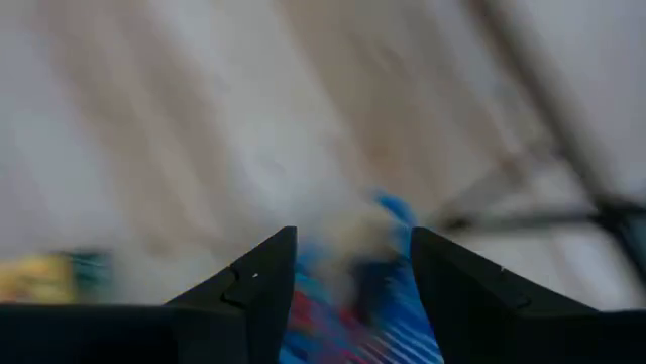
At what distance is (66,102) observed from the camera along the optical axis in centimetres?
21.7

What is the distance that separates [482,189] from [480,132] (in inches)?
2.27

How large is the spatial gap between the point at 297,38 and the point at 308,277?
0.198 m

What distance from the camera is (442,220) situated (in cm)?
28.7

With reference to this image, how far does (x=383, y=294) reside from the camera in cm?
24.4

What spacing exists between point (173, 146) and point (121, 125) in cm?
3.6

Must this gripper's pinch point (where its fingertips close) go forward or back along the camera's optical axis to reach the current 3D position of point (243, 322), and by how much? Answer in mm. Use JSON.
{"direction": "back", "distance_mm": 51}

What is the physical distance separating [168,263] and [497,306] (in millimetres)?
207

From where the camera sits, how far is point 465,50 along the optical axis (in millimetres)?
341

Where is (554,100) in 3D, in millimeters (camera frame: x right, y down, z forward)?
(258, -91, 362)

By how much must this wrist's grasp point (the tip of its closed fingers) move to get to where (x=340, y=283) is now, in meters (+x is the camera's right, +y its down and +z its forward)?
(0.002, 0.054, 0.128)

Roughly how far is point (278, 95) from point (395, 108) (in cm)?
10.7

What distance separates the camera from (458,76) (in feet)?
1.082

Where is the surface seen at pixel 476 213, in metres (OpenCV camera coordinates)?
(0.142, 0.028, 0.300)

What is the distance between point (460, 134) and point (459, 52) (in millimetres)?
93

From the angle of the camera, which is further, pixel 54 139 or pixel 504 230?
pixel 504 230

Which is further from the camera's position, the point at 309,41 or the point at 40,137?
the point at 309,41

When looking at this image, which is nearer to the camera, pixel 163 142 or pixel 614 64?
pixel 163 142

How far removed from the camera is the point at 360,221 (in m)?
0.263

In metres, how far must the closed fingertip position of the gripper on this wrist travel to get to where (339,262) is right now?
0.146

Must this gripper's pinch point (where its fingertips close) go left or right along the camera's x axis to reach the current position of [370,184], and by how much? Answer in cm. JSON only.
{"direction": "right", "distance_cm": 3.0}

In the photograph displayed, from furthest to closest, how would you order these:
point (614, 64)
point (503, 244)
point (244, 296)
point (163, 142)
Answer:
point (614, 64) → point (503, 244) → point (163, 142) → point (244, 296)

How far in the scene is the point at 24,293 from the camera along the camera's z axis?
0.548ft

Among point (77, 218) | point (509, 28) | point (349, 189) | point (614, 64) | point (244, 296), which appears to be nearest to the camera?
point (244, 296)

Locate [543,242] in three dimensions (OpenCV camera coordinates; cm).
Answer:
(21.5, 5.8, 31.7)

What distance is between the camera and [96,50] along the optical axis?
230mm

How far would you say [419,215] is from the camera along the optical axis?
0.281 m
